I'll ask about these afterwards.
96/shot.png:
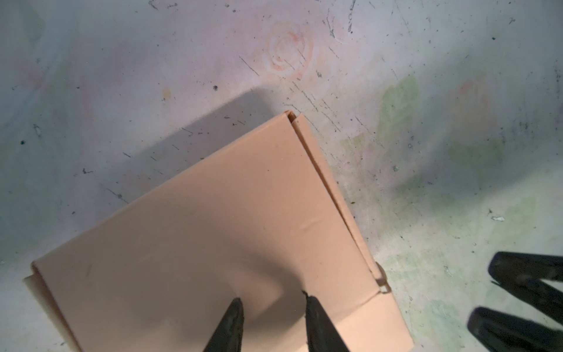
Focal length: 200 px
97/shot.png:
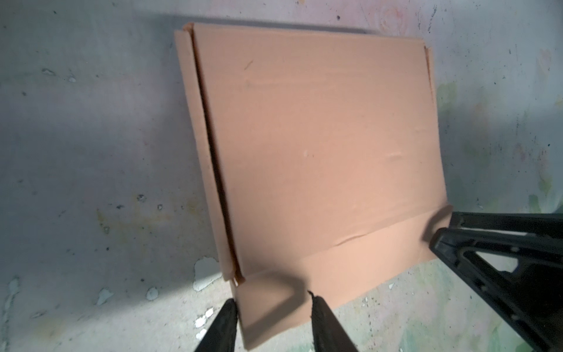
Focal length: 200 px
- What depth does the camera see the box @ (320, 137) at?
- 3.9 in.
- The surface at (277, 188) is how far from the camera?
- 3.5 in.
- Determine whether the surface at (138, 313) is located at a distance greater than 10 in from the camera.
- No.
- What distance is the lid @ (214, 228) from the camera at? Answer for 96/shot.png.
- 3.7 in.
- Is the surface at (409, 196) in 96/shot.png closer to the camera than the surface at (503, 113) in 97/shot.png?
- Yes.
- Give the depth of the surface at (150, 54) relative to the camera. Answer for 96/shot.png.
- 5.1 in.
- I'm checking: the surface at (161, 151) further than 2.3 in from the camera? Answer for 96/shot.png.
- Yes.
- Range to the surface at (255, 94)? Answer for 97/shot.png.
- 3.5 in.
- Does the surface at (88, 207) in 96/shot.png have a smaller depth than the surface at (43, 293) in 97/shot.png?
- No.
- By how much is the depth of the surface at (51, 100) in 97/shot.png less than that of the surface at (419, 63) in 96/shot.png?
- 1.9 in.
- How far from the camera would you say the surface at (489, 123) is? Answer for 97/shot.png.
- 9.0 in.
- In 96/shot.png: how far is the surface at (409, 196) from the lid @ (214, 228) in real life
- 5.8 in.
